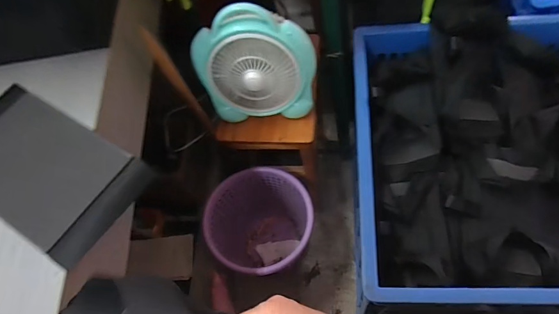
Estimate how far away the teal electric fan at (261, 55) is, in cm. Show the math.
Edge pixels: (191, 63), (317, 63)
Actual size ≈ 25.8 cm
Size in the image = 317 − 191 = 126 px
Focal length ≈ 360 px
Depth = focal length × actual size ÷ size in the image = 360 × 25.8 ÷ 126 = 73.7 cm
